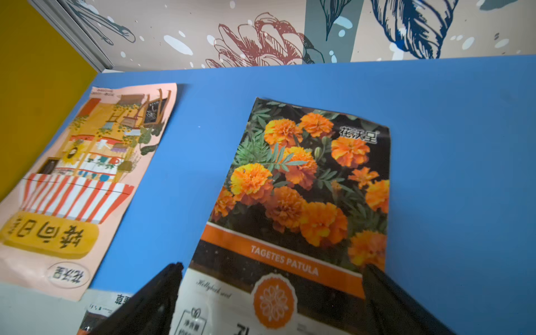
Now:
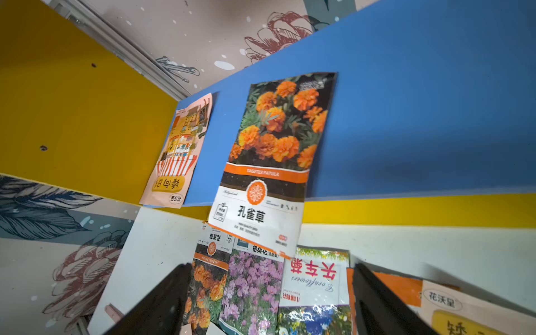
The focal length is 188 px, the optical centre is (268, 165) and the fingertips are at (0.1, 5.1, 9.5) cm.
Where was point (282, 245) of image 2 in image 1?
out of view
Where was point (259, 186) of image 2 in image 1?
[280, 289]
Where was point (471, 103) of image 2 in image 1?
out of view
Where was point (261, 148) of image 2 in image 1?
[275, 210]
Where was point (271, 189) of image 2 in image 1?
[305, 301]
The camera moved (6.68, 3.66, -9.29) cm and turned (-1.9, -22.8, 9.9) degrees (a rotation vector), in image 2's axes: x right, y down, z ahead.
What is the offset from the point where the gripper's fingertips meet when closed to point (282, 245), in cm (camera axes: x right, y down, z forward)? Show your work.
Match in image 1: out of view, so can't triangulate
Estimated depth ≈ 15.5 cm
Right of the camera ≈ 1.2 cm
Down from the camera ≈ 6.1 cm
Offset = (right, down, depth) − fingertips = (1.2, 6.1, 15.5) − (0.1, 5.1, 9.5) = (1.1, 1.0, 6.0) cm
Is that point where the fingertips would close? no
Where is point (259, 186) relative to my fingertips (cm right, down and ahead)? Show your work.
Match in image 1: (280, 289)
Lens distortion: small
With the camera's turn undone = (280, 289) rotated by (1.9, 22.8, -9.9) degrees = (385, 285)
Parallax in x = 385 − 259 = 126 px
Pixels from centre = 385 − 268 = 117 px
Depth = (focal length × move right − pixels from centre × move ahead) / parallax = (188 × 6.68 − 117 × (-9.29)) / 126 = (1255.84 − (-1086.93)) / 126 = 2342.77 / 126 = 18.6 cm
Right of the camera ≈ -1.0 cm
Down from the camera ≈ 1.9 cm
Offset = (right, down, depth) − fingertips = (-1.0, 1.9, 18.6) − (0.1, 5.1, 9.5) = (-1.1, -3.2, 9.1) cm
Is that point where the fingertips would close? no
